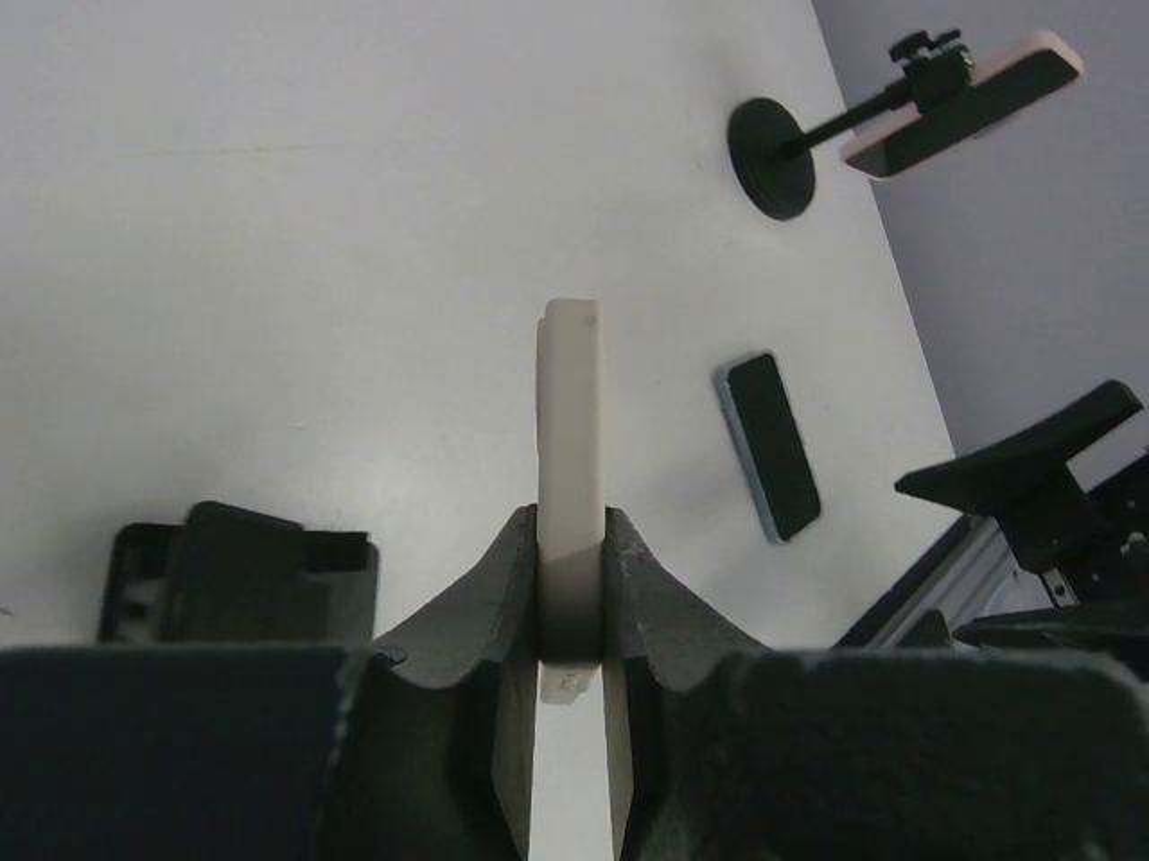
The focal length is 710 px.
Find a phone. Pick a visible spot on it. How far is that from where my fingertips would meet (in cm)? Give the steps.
Where the fingertips would meet: pixel (570, 522), depth ≈ 14.9 cm
Phone: pixel (751, 393), depth ≈ 55.6 cm
Forward = object depth − fingertip depth = 55.6 − 14.9 = 40.7 cm
Right of the fingertips ≈ 13.8 cm
Down from the fingertips ≈ -5.5 cm
Total distance = √(forward² + right² + down²) = √(40.7² + 13.8² + (-5.5)²) = 43.3 cm
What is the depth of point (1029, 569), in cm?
39.4
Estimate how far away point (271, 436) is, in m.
0.334
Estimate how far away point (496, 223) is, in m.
0.437
